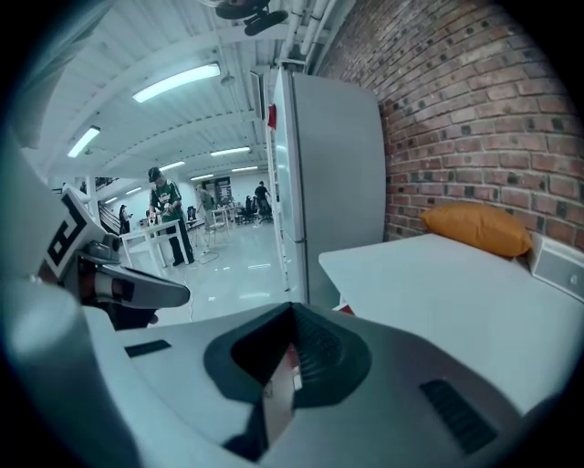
is pixel (380, 295) further away than 0.13 m from cam
Yes.
What's the camera's distance to pixel (315, 121)? Reply in plain English.
0.50 m or so.
What's the z-distance of pixel (172, 249) from the camera? Reply in plain English.
Pixel (172, 249) sits about 1.88 m away.
Could you check which is nearer to the camera, pixel (250, 277) or pixel (238, 252)? Reply in plain English.
I'd say pixel (250, 277).
How far apart are pixel (380, 295) and pixel (203, 132) in real space, point to point? Reply in plain English.
4.22 m
What is the distance between the camera and pixel (375, 222)? Reply in plain English.
0.70 m or so.
I want to know how far pixel (203, 132) is from the camera. Reply in plain English.
Pixel (203, 132) sits about 2.49 m away.
